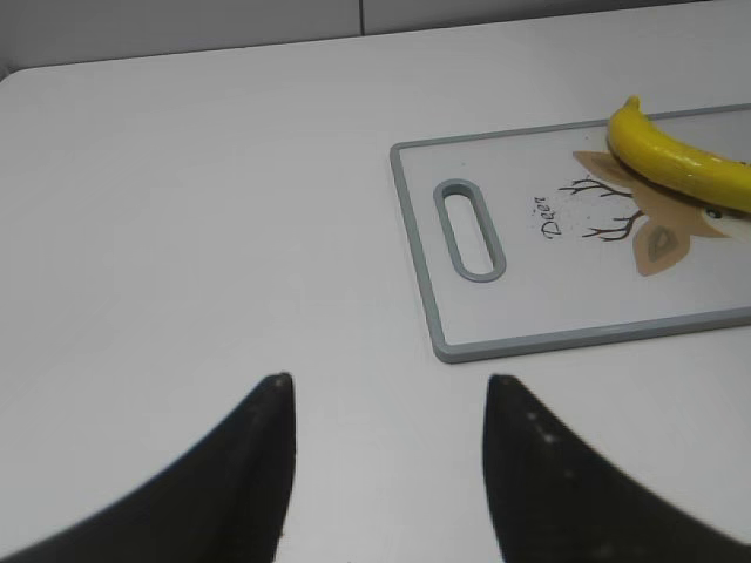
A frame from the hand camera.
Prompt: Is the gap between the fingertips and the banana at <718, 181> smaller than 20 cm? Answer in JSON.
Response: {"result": false}

